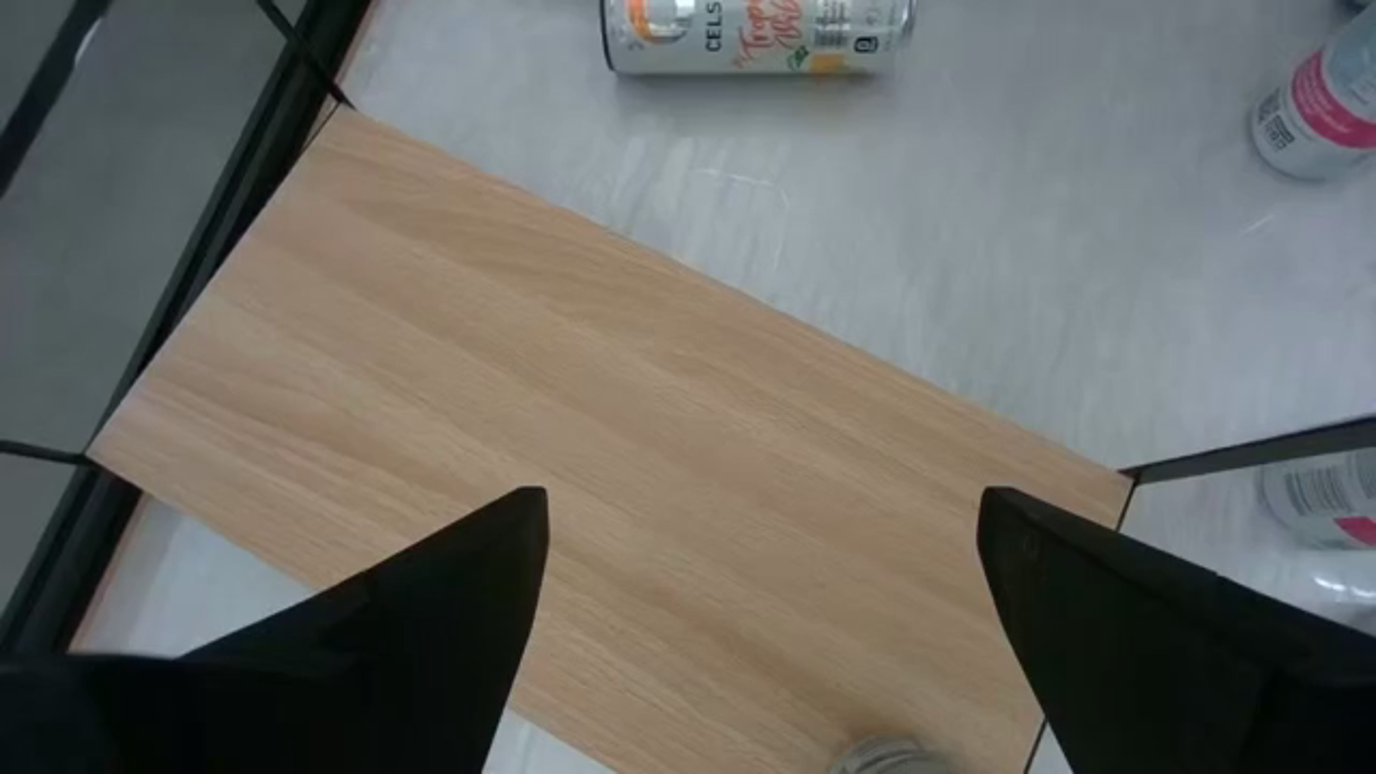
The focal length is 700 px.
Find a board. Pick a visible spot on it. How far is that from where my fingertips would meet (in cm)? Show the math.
Where the fingertips would meet: at (758, 515), depth ≈ 11.0 cm
Board: at (643, 409), depth ≈ 29.7 cm
Ahead = object depth - fingertip depth = 29.7 - 11.0 = 18.7 cm
Right of the fingertips ≈ -3.2 cm
Down from the fingertips ≈ -1.2 cm
Straight-line distance = √(ahead² + right² + down²) = √(18.7² + (-3.2)² + (-1.2)²) = 19.0 cm
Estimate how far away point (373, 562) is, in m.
0.279
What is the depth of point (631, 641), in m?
0.271
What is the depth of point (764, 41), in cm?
35.0
